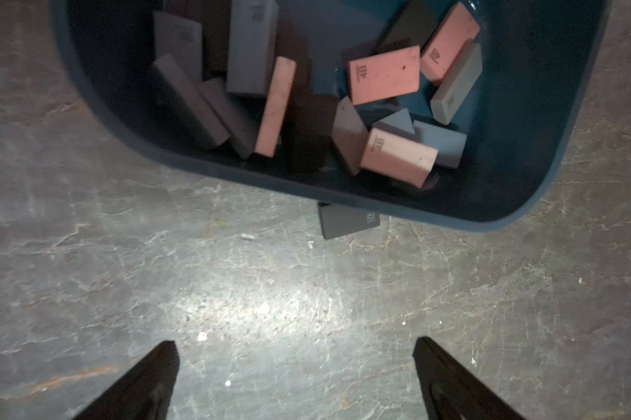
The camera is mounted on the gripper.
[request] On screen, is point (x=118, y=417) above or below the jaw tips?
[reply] Below.
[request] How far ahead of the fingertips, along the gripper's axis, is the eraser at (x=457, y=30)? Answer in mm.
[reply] About 142 mm.
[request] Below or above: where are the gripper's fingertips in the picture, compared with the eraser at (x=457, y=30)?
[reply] Below.
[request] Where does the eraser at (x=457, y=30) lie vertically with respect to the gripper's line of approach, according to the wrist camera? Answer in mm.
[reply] Up: 119 mm.
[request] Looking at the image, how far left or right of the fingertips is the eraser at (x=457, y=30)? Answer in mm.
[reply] Right: 113 mm.
